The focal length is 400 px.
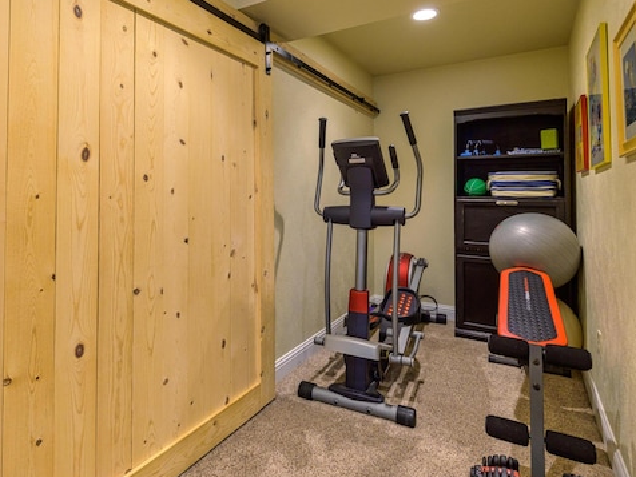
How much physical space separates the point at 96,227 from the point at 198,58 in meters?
0.92

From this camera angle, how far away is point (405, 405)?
2.41m

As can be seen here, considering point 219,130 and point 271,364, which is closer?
point 219,130

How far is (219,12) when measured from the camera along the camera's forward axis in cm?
183

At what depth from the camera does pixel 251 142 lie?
2.14 meters

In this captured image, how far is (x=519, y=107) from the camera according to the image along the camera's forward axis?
335 centimetres

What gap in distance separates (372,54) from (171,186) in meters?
2.67

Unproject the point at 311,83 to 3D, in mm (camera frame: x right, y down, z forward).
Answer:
(-54, -1181, 2966)

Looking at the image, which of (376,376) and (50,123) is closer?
(50,123)

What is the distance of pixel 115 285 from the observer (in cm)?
141

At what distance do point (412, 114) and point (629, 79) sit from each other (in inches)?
108

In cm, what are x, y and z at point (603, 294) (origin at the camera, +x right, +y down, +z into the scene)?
(140, 27, 213)

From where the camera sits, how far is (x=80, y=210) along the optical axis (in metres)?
1.28

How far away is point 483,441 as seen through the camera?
6.85 feet

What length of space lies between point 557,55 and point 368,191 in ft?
8.20

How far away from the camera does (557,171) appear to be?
11.3 ft

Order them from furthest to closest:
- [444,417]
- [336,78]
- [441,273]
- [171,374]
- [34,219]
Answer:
1. [441,273]
2. [336,78]
3. [444,417]
4. [171,374]
5. [34,219]

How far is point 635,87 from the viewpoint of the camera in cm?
141

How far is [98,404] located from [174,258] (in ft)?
1.98

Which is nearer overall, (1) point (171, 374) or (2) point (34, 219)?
(2) point (34, 219)

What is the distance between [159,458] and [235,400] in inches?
20.6

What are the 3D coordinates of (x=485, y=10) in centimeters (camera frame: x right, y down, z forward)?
(116, -160, 282)

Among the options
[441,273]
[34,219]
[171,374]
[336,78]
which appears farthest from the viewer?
[441,273]
